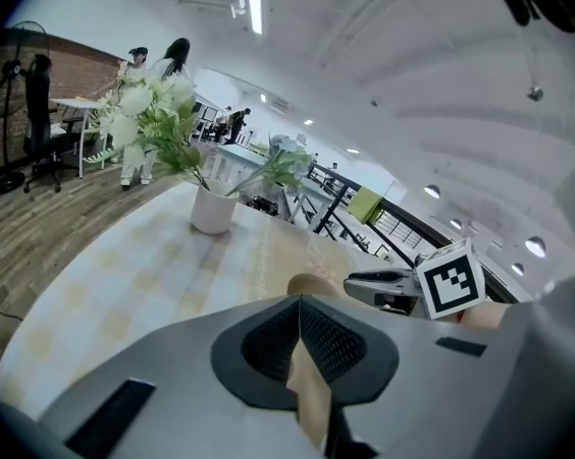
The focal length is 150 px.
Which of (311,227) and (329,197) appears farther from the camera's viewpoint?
(311,227)

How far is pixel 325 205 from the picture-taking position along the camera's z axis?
1497 millimetres

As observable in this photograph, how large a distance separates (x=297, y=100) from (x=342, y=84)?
1152mm

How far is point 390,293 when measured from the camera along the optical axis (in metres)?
0.171

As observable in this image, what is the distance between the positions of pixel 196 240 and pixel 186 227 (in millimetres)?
41

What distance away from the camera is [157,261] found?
0.191 m

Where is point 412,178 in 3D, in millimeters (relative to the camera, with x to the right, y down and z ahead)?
(3808, -1538, 3736)

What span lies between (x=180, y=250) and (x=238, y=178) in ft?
10.312

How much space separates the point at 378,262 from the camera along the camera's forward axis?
640 millimetres

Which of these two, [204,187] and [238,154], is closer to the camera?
[204,187]

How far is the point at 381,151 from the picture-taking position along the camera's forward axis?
343.5cm

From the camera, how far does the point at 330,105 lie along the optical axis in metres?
2.984

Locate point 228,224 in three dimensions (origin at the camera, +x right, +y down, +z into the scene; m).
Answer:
(-0.127, -0.010, 0.323)

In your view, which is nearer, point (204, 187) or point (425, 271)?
point (425, 271)

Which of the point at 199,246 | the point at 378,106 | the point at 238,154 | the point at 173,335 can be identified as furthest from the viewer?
the point at 378,106

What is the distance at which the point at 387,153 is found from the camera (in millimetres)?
3444

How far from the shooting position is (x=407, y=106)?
7.676ft

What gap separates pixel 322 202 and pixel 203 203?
1.336 m

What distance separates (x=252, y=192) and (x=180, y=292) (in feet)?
8.812

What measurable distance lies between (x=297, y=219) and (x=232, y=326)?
7.657 feet

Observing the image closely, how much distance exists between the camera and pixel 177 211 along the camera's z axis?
30.0cm

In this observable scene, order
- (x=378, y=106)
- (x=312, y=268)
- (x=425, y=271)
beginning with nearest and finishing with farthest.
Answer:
(x=425, y=271), (x=312, y=268), (x=378, y=106)

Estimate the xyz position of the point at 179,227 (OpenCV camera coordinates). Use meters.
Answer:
(-0.210, -0.002, 0.268)
